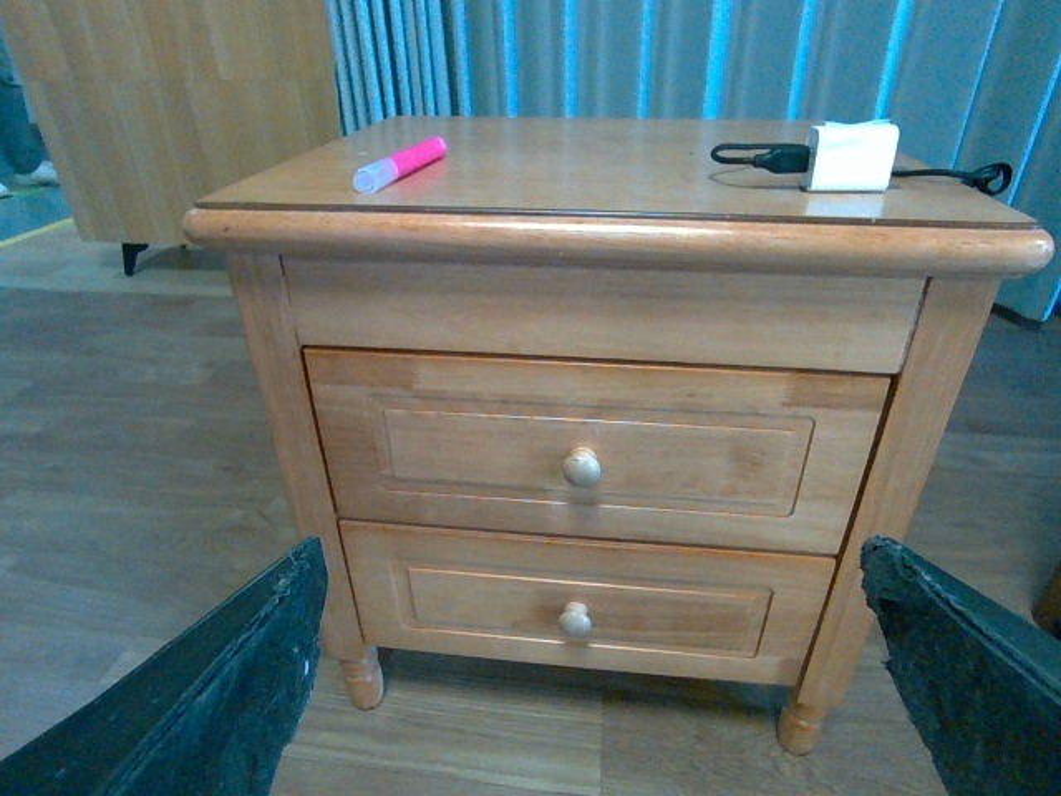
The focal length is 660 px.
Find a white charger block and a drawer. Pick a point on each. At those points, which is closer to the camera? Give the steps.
White charger block: at (852, 156), depth ≈ 39.8 cm
Drawer: at (690, 612), depth ≈ 52.2 cm
Comparison: 39.8 < 52.2
Closer: white charger block
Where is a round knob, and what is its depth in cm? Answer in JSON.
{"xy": [581, 465], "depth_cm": 43.6}
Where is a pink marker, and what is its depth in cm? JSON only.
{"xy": [377, 174], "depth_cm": 41.3}
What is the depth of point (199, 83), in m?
1.431
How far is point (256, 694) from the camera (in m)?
0.077
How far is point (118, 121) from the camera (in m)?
1.526
